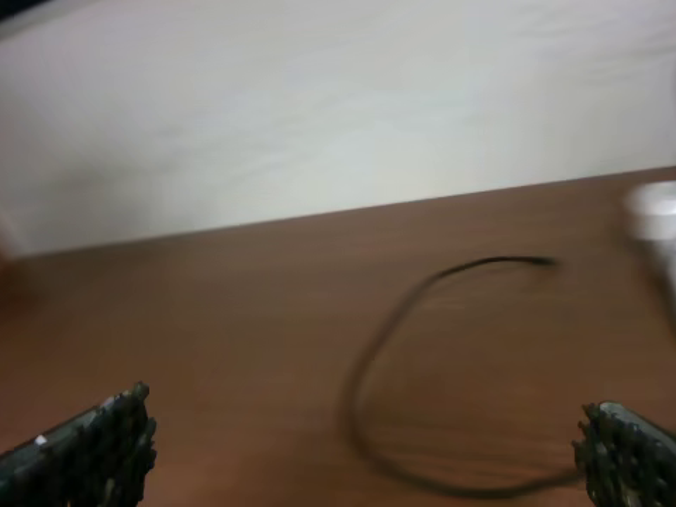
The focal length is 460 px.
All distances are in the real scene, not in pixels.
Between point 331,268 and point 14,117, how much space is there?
0.656 meters

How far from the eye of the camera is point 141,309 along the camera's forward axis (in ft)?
1.967

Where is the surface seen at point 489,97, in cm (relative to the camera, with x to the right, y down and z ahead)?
(18.3, -18.7, 53.6)

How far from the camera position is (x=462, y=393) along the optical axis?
1.034ft

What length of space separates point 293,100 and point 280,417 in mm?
430

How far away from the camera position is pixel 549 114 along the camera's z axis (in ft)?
1.713

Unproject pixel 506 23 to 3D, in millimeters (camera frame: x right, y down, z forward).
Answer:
(186, -254, 490)

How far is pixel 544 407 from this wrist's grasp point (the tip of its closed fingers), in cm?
23.6

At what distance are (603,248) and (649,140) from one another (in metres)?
0.191

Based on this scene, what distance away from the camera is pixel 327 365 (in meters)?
0.389

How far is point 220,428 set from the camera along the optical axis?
1.188ft

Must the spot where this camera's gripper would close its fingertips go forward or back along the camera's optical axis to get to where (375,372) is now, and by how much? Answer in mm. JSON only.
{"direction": "forward", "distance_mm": 267}

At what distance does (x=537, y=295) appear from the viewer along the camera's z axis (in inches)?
14.95

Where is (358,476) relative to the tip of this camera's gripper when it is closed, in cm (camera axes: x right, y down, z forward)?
(0.7, 10.5, 19.1)

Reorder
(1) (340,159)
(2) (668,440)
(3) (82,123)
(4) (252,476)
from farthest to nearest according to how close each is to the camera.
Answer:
(3) (82,123)
(1) (340,159)
(4) (252,476)
(2) (668,440)

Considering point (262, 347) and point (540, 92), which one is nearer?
point (262, 347)

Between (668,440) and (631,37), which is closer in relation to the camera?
(668,440)

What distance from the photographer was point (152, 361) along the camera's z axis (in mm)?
482

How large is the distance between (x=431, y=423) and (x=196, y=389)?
22.1 centimetres

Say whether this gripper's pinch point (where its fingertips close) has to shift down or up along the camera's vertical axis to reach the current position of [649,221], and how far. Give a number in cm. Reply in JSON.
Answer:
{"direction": "up", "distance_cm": 6.0}

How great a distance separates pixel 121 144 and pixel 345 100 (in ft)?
1.298

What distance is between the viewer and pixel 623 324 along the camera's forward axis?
1.054ft

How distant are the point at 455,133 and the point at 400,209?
124 mm

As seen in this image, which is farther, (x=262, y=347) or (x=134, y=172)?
(x=134, y=172)

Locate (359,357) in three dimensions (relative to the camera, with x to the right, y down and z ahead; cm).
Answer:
(1.9, 8.7, 38.5)

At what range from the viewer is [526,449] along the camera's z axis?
263mm

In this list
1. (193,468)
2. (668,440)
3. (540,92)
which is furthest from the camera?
(540,92)
